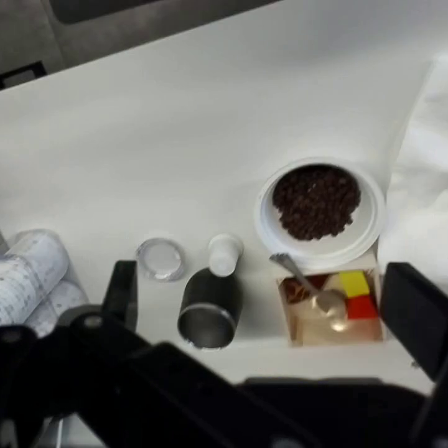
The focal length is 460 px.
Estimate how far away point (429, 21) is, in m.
0.47
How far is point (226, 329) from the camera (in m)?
0.59
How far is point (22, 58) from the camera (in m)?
1.36
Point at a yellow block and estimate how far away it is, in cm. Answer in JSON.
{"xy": [352, 279], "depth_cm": 57.7}
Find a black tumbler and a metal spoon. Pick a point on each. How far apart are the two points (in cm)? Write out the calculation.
Black tumbler: at (211, 307), depth ≈ 58.9 cm
Metal spoon: at (327, 299), depth ≈ 59.0 cm
Offset in the image plane ≈ 15.1 cm
Depth offset = 59.0 − 58.9 = 0.1 cm
Straight-line distance = √(offset in the image plane² + depth offset²) = √(15.1² + 0.1²) = 15.1 cm
